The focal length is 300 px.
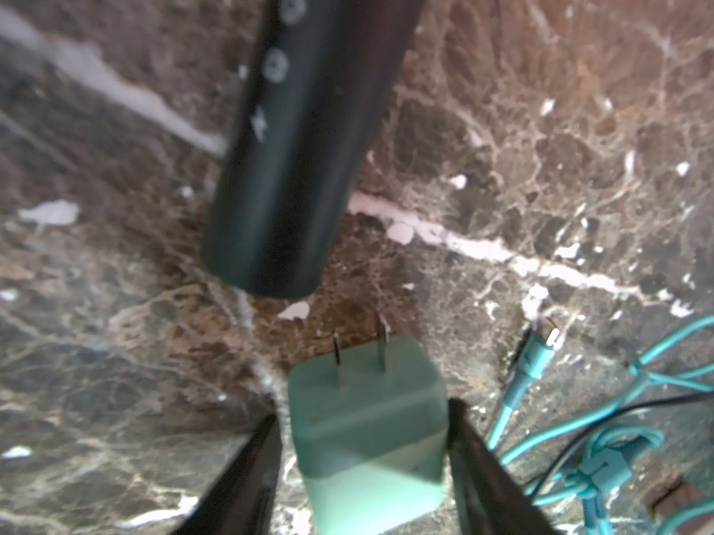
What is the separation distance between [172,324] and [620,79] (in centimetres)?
13.9

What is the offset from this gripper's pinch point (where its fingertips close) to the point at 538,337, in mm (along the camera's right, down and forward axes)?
(70, -22, 20)

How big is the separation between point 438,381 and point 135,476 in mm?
93

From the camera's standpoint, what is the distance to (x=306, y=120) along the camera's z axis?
0.046m

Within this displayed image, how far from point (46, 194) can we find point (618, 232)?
0.547ft

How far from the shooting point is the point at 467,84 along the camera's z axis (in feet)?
0.239

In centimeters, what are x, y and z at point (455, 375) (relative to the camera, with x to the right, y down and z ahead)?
(3.8, 3.9, 11.7)

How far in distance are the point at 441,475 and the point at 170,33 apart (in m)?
0.117

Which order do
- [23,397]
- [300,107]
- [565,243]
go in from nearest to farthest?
[300,107]
[23,397]
[565,243]

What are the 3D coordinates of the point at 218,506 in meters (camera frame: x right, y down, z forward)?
(-0.028, 0.046, 0.063)

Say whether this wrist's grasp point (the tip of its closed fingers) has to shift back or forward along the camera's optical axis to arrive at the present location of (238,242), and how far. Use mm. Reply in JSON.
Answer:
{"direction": "back", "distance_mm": 45}

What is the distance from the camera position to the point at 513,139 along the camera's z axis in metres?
0.082

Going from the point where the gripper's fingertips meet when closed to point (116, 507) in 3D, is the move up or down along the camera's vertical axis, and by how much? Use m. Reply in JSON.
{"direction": "down", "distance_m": 0.021}

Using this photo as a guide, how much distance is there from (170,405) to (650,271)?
18.6 cm

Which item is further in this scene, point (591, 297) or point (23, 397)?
point (591, 297)

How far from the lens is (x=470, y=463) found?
0.076 m

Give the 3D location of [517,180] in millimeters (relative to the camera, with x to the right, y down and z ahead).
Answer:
(48, -24, 88)

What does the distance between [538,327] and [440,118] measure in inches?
3.53

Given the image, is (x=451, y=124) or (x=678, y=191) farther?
(x=678, y=191)

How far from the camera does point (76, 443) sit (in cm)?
8.2

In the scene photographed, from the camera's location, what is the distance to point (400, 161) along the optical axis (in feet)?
0.249

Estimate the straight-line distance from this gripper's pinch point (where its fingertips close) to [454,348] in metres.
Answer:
0.042

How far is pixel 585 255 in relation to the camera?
110mm

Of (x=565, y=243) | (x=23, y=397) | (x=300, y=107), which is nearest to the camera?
(x=300, y=107)

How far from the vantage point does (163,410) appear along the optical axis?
3.38 inches

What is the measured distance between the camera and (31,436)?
78 millimetres

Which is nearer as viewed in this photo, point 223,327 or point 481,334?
point 223,327
